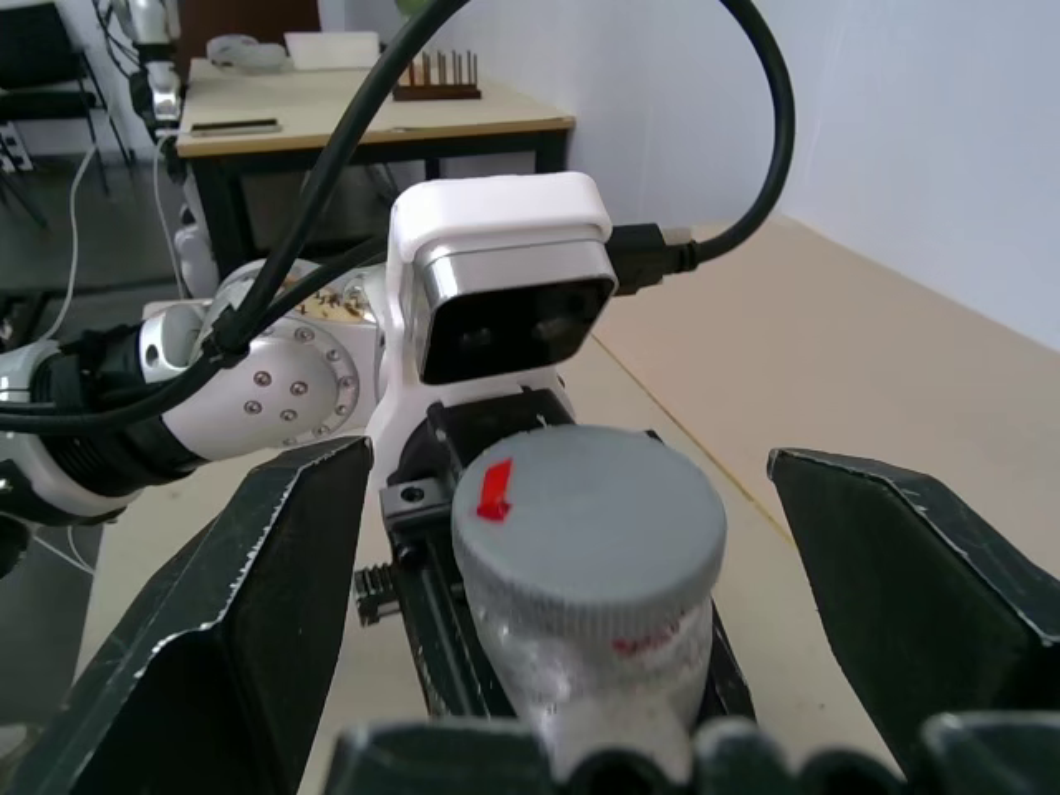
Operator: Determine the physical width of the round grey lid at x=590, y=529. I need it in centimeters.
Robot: about 4.5 centimeters
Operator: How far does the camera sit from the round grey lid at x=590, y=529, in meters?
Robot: about 0.108 meters
